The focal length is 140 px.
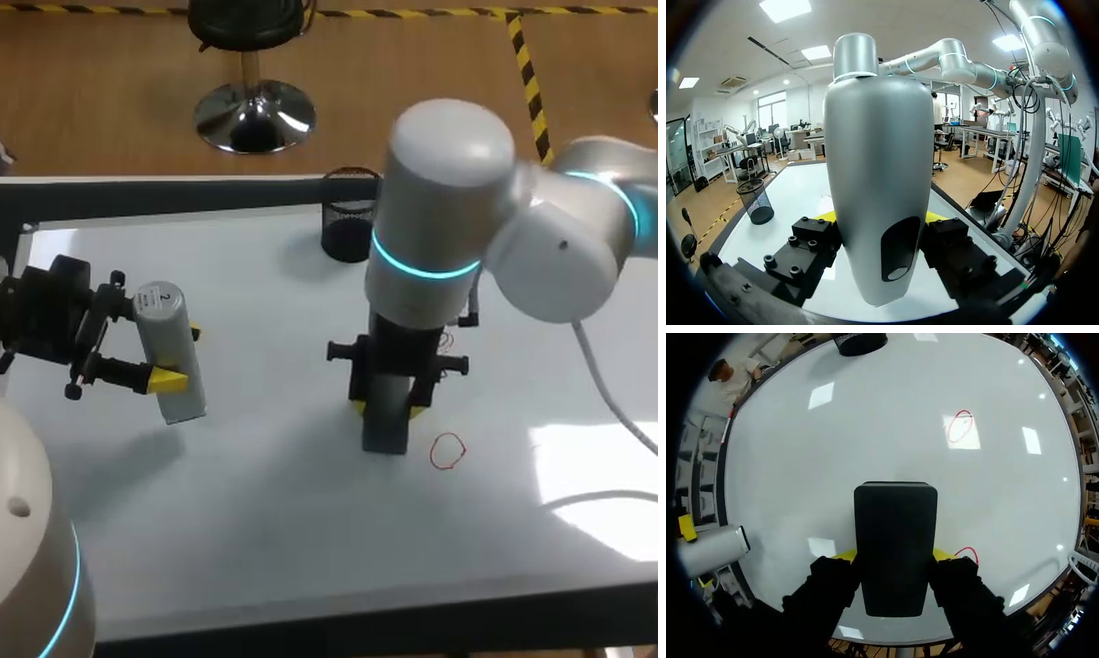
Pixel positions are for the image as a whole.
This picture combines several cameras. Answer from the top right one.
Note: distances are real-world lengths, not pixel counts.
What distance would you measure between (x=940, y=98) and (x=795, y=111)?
5.51m

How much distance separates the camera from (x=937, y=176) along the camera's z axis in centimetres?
227.8

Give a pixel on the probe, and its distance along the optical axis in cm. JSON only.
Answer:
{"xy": [879, 197], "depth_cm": 6.2}

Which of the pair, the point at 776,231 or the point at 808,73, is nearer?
the point at 776,231

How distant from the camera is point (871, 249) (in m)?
0.07

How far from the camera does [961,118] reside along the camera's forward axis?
404.9 cm

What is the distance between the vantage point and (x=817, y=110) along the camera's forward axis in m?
4.71

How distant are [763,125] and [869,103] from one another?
6880mm

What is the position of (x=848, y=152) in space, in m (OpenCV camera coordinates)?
(-0.015, -0.002, 0.061)

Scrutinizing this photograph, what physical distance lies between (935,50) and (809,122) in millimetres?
5305

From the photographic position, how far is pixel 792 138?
428.5cm

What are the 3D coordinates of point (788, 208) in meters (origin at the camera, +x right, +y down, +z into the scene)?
(-0.262, 0.140, 0.318)

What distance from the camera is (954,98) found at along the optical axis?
15.144 ft

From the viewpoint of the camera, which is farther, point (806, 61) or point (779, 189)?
point (806, 61)

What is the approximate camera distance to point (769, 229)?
224 mm

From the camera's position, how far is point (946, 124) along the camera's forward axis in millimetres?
3642

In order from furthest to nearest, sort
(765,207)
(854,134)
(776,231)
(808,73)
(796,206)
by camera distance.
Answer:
(808,73) > (796,206) > (765,207) > (776,231) > (854,134)

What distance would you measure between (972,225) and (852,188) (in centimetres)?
30.0
